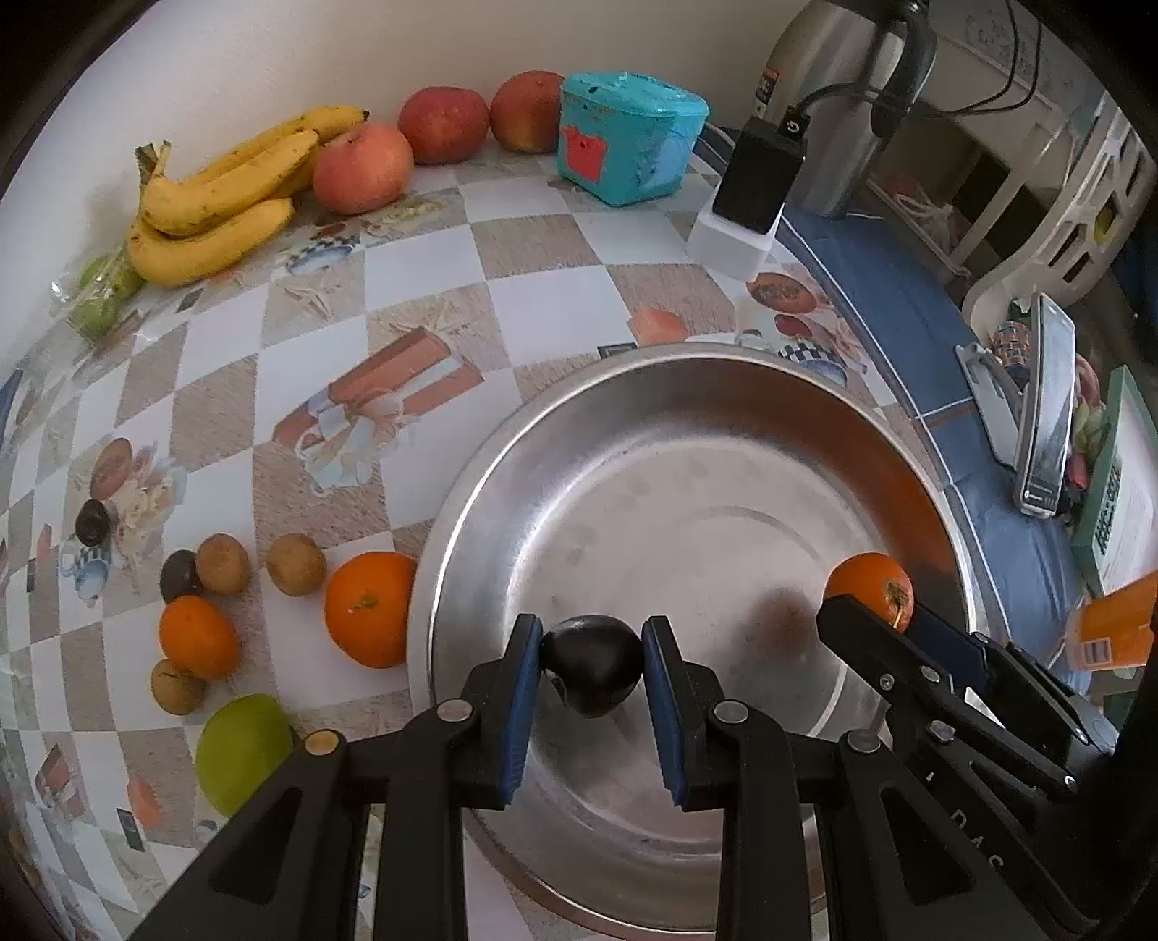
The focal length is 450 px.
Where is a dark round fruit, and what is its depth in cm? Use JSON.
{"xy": [592, 672], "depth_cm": 11.1}
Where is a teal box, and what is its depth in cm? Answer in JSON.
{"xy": [626, 149], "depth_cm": 20.8}
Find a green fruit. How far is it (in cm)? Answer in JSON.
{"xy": [243, 750], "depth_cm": 10.2}
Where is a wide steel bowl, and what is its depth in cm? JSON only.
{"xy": [724, 376], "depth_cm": 17.7}
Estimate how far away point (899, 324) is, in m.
0.256
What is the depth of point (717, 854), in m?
0.132
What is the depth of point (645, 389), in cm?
17.1
